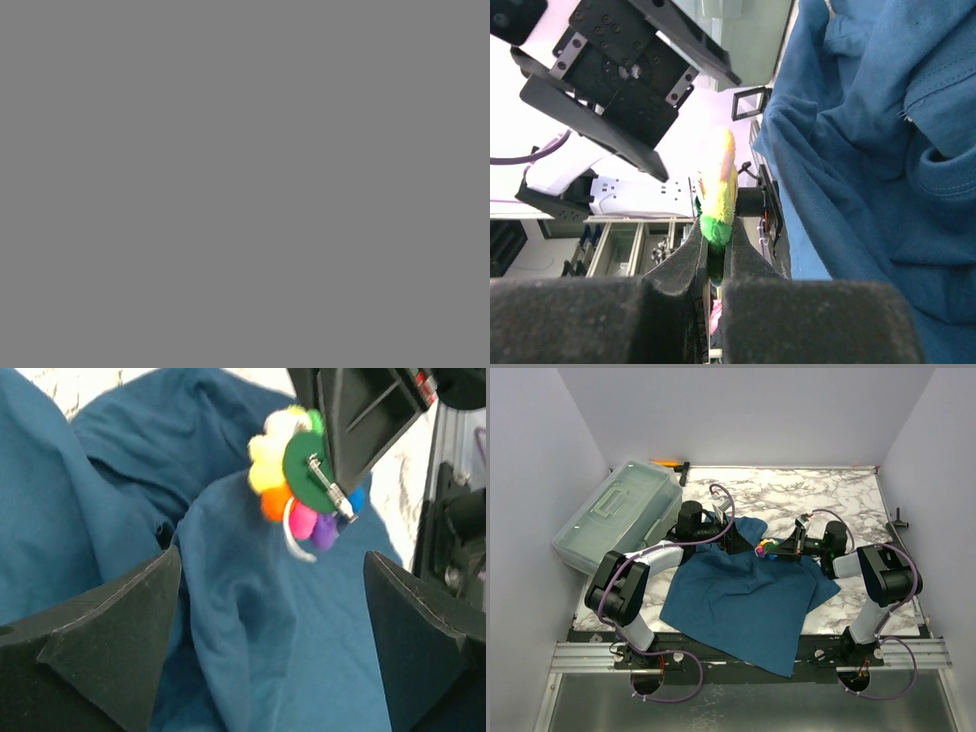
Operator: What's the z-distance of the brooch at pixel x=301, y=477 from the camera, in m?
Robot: I'd say 0.184 m.
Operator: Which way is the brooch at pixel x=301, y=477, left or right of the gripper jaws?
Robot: Right, no doubt.
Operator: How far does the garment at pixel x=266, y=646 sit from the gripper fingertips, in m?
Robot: Around 0.138 m to the garment at pixel x=266, y=646.
